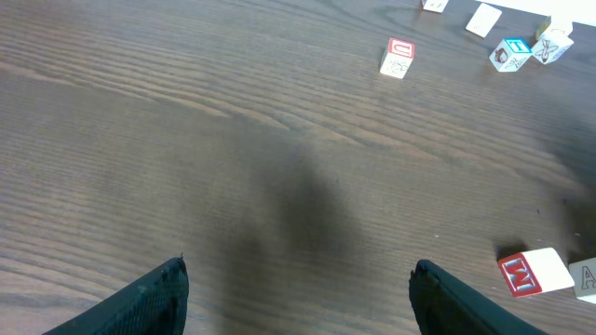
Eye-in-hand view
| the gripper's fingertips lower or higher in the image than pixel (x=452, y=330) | Higher |
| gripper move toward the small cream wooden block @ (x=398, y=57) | Right by 11.2 cm; up by 3.4 cm; forward by 29.5 cm |
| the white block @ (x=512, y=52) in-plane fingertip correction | Right by 26.8 cm; up by 3.6 cm |
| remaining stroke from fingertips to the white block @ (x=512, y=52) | 33.3 cm |
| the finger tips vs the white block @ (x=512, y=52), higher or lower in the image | Lower |
